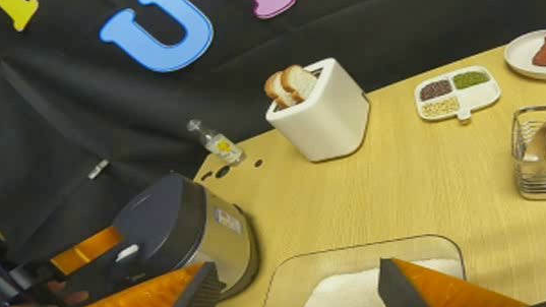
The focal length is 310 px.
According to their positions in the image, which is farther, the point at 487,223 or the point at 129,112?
the point at 129,112

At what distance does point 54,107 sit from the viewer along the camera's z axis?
0.871 meters

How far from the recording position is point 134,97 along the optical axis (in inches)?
36.46

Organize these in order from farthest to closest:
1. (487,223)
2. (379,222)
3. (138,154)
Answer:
1. (138,154)
2. (379,222)
3. (487,223)

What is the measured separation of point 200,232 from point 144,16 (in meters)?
0.707

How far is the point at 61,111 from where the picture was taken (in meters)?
0.888

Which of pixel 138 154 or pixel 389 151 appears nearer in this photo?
pixel 389 151

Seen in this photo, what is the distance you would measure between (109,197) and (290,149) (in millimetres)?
809

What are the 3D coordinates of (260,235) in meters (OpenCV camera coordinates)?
(-0.023, 0.168, 0.543)

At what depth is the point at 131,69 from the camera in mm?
893

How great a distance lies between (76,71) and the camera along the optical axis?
83.5 centimetres

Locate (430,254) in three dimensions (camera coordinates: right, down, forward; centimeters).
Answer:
(18.0, 13.2, 30.1)

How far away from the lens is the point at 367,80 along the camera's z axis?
0.774 metres

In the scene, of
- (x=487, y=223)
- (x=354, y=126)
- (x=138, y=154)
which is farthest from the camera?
(x=138, y=154)

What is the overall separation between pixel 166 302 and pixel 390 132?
19.56 inches

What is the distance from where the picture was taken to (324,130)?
527 mm

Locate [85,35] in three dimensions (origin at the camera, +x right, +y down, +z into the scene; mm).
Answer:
(-629, -448, 790)

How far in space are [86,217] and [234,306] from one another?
0.934 meters

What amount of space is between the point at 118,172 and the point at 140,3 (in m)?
0.692

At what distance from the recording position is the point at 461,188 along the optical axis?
1.112 ft

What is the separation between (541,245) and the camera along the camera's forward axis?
208mm

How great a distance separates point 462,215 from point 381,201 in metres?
0.129

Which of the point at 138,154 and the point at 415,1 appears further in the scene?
the point at 138,154
